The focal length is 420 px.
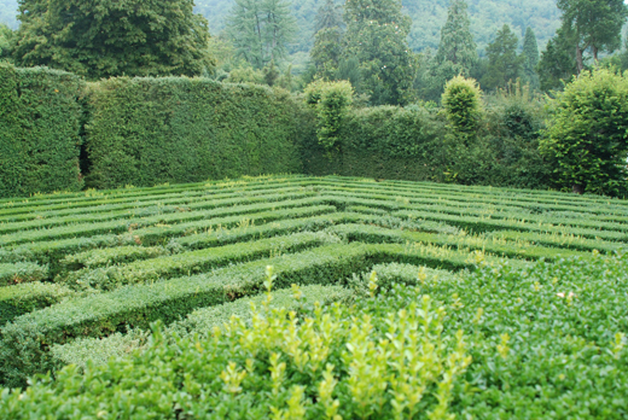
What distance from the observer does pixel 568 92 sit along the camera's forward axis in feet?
49.6

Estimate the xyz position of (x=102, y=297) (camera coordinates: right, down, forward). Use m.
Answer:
(-2.42, 1.00, 4.75)

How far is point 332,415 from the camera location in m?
2.18

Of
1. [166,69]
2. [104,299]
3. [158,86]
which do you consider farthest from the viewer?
[166,69]

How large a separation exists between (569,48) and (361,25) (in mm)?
20562

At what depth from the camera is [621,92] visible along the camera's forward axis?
1418 cm

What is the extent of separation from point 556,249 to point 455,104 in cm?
1193

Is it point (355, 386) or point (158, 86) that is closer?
point (355, 386)

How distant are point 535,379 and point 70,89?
1606 centimetres

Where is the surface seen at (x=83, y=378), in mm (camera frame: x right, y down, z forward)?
(-1441, 1055, 2595)

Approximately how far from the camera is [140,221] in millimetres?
8454

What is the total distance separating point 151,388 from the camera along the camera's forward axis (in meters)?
2.47

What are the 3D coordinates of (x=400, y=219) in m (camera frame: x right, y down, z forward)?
(1.85, 0.20, 9.16)

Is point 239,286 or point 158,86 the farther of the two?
point 158,86

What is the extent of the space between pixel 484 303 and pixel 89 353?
353cm

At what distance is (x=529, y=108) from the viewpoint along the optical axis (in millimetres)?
17046

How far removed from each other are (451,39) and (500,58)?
6255 millimetres

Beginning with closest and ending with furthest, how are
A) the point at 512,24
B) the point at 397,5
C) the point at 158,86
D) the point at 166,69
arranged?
the point at 158,86 < the point at 166,69 < the point at 397,5 < the point at 512,24

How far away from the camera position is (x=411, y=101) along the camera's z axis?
41.9 m

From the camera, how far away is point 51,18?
18605 millimetres

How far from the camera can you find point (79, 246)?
681 cm

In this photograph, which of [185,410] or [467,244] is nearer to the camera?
[185,410]

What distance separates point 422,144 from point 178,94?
1049 centimetres
